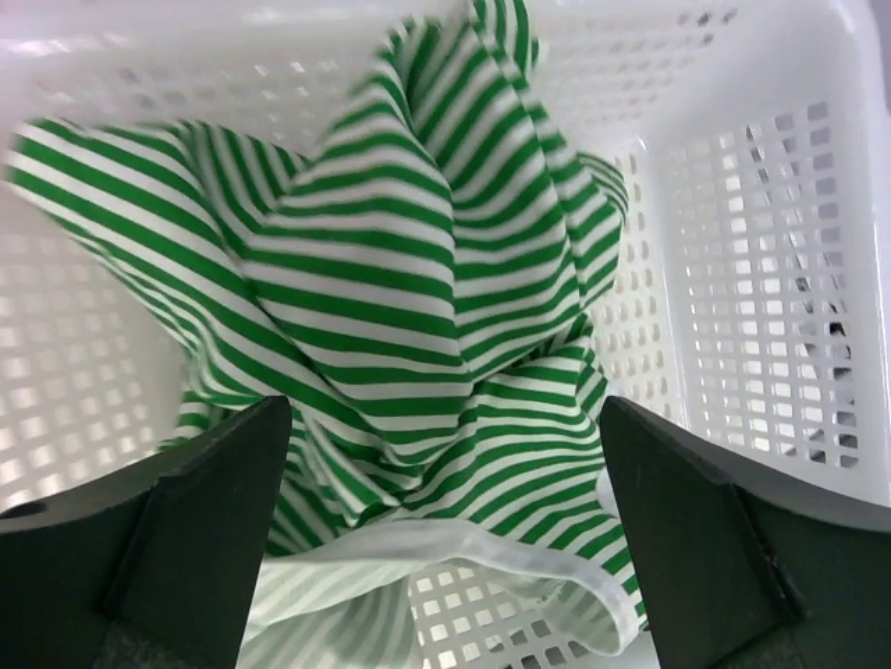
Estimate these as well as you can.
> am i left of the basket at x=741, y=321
Yes
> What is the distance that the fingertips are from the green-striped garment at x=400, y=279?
Around 1.5 in
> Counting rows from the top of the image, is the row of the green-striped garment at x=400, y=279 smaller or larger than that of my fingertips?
Smaller
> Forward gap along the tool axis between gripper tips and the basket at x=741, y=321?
Around 4.4 in
